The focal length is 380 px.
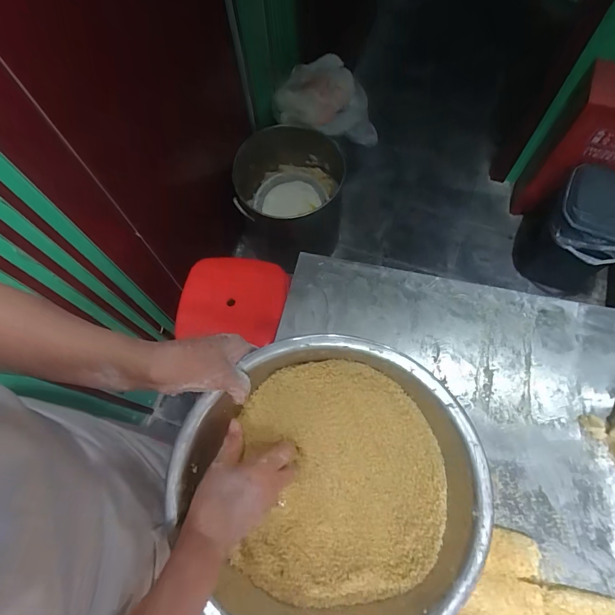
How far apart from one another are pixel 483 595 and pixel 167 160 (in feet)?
3.961

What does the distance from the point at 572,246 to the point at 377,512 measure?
3.975ft

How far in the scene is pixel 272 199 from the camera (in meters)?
1.509

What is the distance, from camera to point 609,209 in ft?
3.970

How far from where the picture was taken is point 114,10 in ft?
2.700

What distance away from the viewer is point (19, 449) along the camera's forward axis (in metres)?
0.233

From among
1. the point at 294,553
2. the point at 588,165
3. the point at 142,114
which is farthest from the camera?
the point at 588,165

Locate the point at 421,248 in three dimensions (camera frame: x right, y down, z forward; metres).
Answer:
(0.542, -0.279, 1.823)

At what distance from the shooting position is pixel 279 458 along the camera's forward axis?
431 mm

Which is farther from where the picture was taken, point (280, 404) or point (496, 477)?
point (496, 477)

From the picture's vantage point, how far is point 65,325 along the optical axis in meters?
0.379

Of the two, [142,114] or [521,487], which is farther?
[142,114]

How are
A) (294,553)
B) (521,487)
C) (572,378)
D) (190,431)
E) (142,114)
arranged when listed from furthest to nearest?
1. (142,114)
2. (572,378)
3. (521,487)
4. (294,553)
5. (190,431)

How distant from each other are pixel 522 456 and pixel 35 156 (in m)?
0.951

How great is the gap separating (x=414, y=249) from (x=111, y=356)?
5.445 feet

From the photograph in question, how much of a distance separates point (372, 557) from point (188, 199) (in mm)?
1250

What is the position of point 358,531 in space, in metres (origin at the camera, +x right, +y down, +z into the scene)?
(0.061, 0.271, 0.463)

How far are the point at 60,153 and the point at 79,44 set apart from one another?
0.399 metres

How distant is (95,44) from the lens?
89.8cm

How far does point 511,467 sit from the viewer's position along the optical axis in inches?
22.22

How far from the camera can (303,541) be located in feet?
1.541

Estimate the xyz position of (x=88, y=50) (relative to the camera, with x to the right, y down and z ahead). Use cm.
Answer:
(-52.4, -61.5, 91.6)

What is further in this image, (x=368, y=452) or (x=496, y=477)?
(x=496, y=477)
